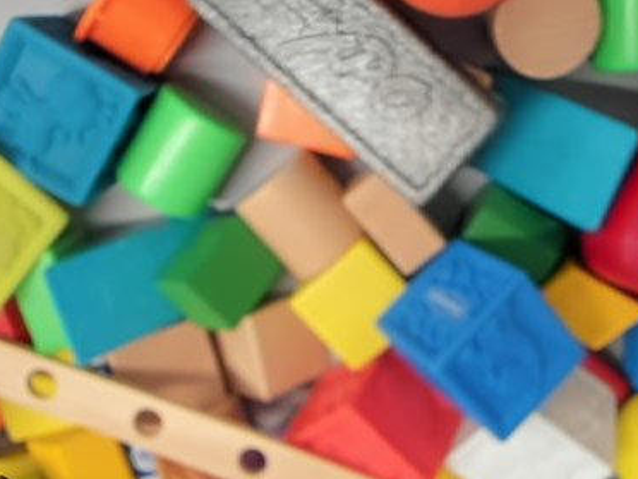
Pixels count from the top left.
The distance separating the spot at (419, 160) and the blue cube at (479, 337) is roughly 73 millimeters.
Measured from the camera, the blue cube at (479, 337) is 333 millimeters away.
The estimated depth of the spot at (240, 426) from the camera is 393 millimeters.
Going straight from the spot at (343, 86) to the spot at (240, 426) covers 159 millimeters.
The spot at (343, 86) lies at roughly 343 millimeters from the camera.
